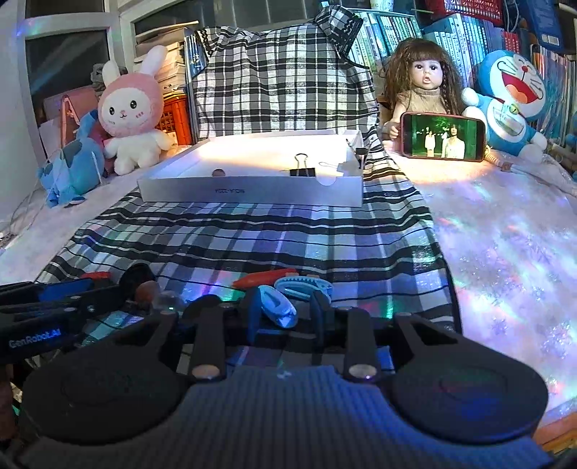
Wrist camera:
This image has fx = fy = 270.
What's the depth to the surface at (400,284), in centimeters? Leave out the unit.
17.4
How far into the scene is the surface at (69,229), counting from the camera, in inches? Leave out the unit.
12.6
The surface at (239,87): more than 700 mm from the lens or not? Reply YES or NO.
NO.
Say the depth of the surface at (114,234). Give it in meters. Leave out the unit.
0.284
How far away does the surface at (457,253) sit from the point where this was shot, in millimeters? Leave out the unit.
196
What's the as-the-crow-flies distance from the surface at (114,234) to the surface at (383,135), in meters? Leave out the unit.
0.483
